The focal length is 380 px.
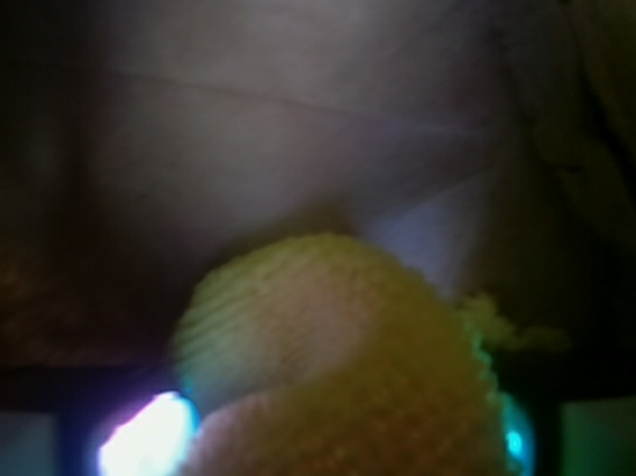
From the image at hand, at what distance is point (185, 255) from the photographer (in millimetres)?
70

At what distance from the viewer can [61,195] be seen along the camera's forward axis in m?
0.069

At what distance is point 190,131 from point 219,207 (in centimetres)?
1.3

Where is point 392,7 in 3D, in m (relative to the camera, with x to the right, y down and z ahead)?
(0.009, -0.029, 0.048)

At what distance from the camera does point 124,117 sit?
0.200 ft

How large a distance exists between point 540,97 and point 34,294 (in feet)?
0.303

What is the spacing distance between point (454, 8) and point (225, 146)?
3.7cm

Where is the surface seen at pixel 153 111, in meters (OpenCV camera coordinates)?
(-0.026, -0.020, 0.060)

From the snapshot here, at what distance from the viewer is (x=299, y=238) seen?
0.210 feet

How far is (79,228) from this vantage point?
70 millimetres

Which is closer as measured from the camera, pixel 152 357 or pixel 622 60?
pixel 622 60

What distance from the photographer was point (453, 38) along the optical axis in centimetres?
4.9

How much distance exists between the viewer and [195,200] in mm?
65

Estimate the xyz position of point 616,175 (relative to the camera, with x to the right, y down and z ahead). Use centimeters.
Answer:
(4.1, -0.9, 5.2)

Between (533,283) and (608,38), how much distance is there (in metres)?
0.035

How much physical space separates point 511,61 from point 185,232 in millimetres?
56

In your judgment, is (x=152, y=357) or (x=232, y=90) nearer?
(x=232, y=90)

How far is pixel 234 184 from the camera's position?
0.063 m

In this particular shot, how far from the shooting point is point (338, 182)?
0.059 meters

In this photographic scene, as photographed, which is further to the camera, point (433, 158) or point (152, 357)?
point (152, 357)
